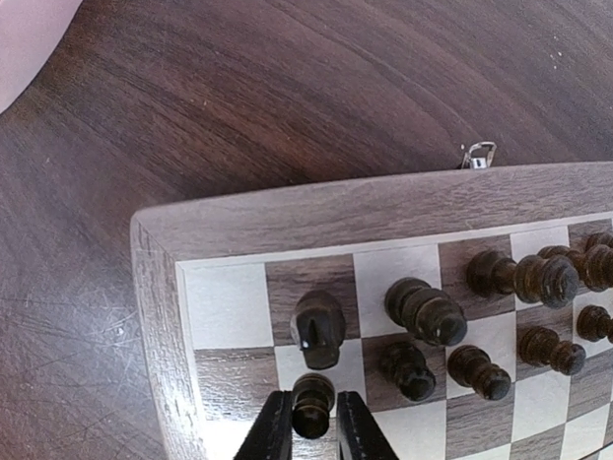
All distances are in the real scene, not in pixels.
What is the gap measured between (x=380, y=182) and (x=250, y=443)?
0.091m

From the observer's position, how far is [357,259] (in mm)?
113

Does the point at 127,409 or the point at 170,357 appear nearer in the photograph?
the point at 170,357

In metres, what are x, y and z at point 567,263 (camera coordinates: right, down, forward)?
(0.064, 0.008, 0.065)

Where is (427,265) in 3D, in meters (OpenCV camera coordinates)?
(0.042, 0.012, 0.112)

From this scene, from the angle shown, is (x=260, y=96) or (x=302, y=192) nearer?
(x=302, y=192)

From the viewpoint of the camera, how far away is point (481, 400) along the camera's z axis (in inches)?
4.17

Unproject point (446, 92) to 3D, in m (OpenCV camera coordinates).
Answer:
(0.066, -0.065, 0.140)

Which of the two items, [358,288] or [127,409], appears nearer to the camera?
[358,288]

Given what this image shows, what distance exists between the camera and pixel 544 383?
104mm

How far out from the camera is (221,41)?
5.85 inches

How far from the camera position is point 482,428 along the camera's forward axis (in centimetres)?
10.5

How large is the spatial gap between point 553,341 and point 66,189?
23.5 centimetres

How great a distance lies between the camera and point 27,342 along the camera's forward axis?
0.145 meters

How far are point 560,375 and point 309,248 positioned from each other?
0.120 m

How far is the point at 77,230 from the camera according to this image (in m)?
0.147

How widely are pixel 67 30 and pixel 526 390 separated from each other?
32.7cm

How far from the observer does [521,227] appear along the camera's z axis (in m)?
0.110

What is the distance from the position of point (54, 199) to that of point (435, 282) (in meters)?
0.192

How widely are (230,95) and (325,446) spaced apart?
0.156m

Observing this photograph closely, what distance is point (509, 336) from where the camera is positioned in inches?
4.23
